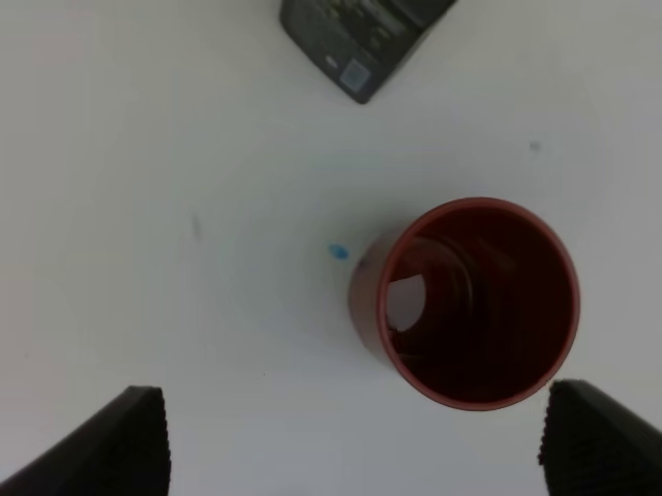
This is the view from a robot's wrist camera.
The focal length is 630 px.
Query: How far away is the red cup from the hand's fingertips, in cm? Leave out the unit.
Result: 18
